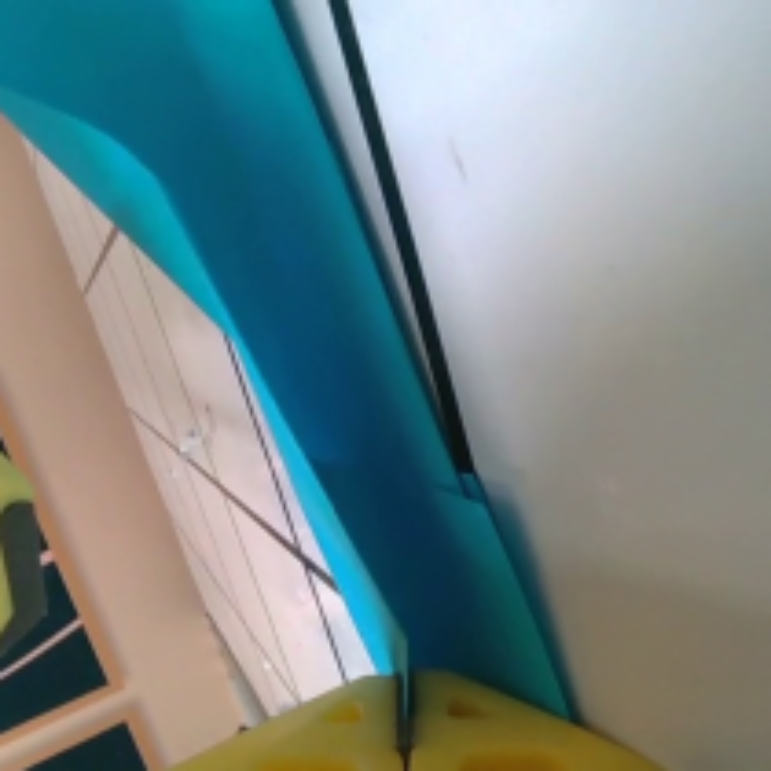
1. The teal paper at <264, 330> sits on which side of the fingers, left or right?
left
